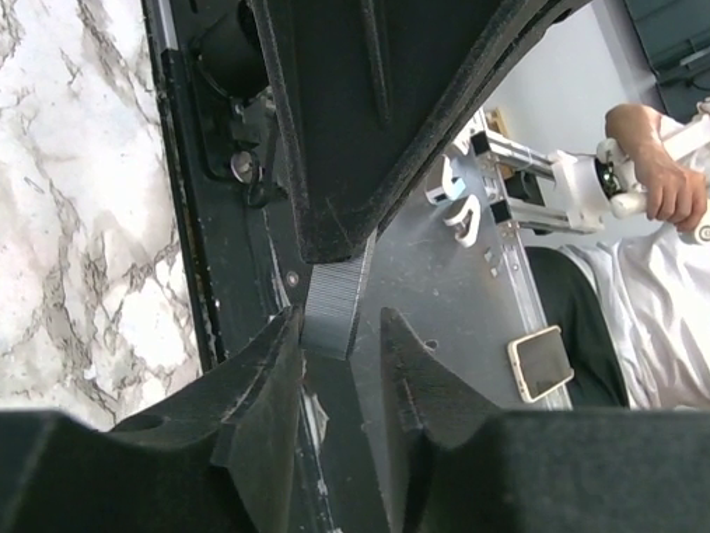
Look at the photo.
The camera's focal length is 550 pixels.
* **the surface at <579, 49> depth (from camera):** 1985 mm
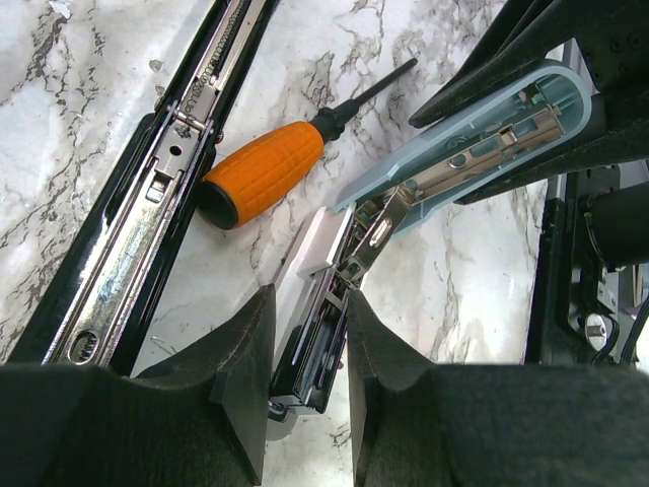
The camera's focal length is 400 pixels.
* **the surface at <344, 440> depth (from camera):** 183 mm
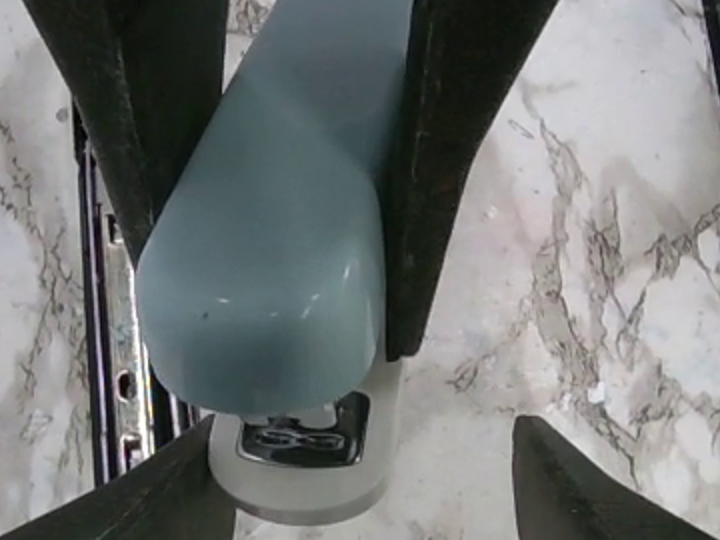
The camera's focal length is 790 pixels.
* **the surface at <299, 243> depth (from camera):** 94 mm
